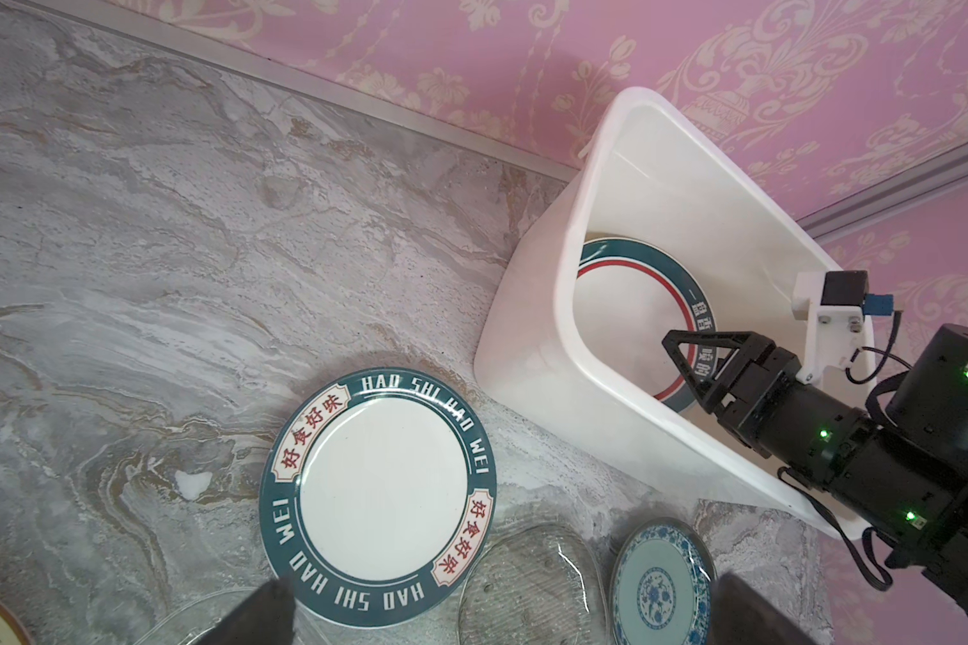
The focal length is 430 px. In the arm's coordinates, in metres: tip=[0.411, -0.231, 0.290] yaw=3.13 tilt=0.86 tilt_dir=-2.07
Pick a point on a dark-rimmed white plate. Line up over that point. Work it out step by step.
Dark-rimmed white plate: pixel (380, 494)
Going straight down, the gripper lands at: (331, 516)
Error right in the image ≈ 0.035 m
Error up in the image ≈ 0.013 m
Image right, in the arm's axes = (cos(yaw), sin(yaw)) = (cos(3.13), sin(3.13)) = (-1.000, 0.012)
Image up, in the arm's axes = (-sin(yaw), cos(yaw)) = (-0.012, -1.000)
Move = error right × image right + error up × image up = 0.035 × (-1.000, 0.012) + 0.013 × (-0.012, -1.000) = (-0.035, -0.013) m
Target = tip + move = (0.411, -0.231) + (-0.035, -0.013) = (0.376, -0.244) m
Length of the move = √((-0.035)² + (-0.013)²) = 0.037 m
Lined up to begin with (within 0.02 m)? 0.037 ≥ 0.02, so no
